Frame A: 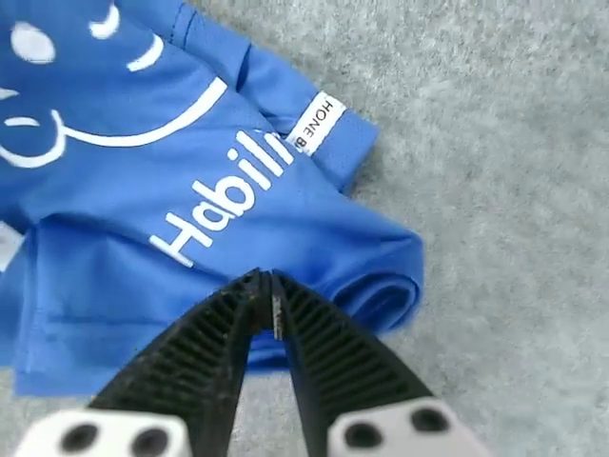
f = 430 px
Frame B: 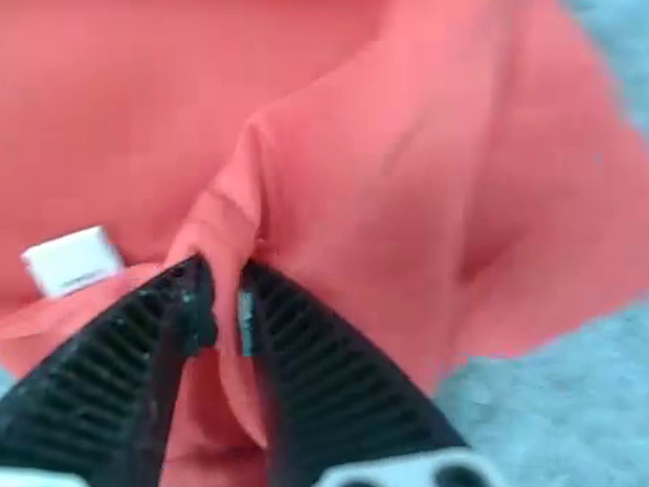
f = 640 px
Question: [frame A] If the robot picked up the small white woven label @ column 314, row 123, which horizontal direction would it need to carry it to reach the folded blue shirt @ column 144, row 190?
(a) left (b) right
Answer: a

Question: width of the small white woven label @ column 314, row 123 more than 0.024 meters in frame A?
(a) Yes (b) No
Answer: b

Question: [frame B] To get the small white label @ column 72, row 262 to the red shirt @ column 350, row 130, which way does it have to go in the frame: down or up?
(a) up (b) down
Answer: a

